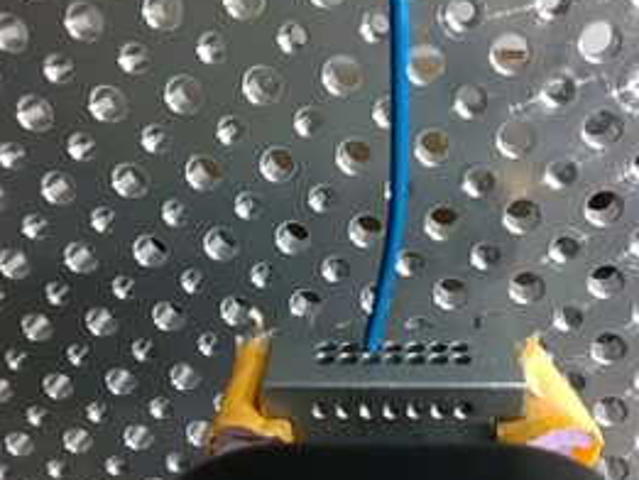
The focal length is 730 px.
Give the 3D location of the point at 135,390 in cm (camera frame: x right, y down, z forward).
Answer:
(-5.5, 4.5, 22.5)

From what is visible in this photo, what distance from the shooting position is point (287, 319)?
0.680 feet

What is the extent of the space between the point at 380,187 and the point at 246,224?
3.8 centimetres

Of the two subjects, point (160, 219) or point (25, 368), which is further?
point (25, 368)

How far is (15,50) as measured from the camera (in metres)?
0.192

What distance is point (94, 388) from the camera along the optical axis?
228 mm

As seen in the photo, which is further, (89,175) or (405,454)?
(89,175)

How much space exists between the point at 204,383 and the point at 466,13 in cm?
12.7

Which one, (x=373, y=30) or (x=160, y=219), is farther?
(x=160, y=219)

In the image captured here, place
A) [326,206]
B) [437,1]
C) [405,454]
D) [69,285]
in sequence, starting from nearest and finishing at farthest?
[405,454] < [437,1] < [326,206] < [69,285]

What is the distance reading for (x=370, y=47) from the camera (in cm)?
17.5

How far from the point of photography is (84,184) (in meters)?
0.203

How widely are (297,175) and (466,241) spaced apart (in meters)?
0.047

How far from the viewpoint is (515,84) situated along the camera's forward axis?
17.2 centimetres

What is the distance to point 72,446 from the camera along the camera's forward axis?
9.42 inches

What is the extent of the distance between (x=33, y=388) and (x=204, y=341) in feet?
0.189

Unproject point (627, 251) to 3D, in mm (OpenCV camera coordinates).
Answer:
(78, 3, 182)

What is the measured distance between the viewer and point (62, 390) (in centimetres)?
23.1

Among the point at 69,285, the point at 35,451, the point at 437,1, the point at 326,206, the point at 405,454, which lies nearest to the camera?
the point at 405,454

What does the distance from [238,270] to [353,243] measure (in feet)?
0.109

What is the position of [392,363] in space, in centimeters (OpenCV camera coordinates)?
(1.2, 2.0, 11.6)

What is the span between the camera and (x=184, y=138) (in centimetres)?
19.2
